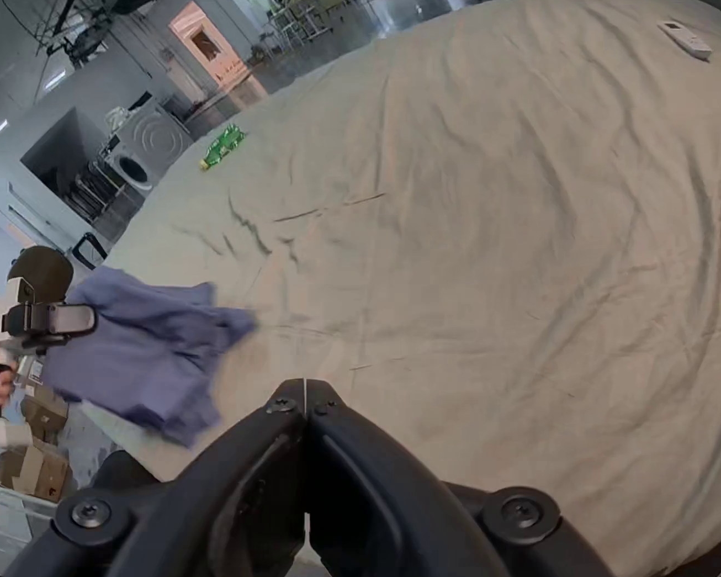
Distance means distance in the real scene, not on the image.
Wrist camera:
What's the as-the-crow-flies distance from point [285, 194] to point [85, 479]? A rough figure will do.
175 centimeters

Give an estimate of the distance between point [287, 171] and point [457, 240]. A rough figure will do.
36 centimeters

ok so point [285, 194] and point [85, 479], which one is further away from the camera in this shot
point [85, 479]

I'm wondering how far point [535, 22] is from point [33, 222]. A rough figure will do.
811 centimeters

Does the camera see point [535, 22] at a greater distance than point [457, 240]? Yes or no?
yes

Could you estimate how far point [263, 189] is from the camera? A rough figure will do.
52 centimeters

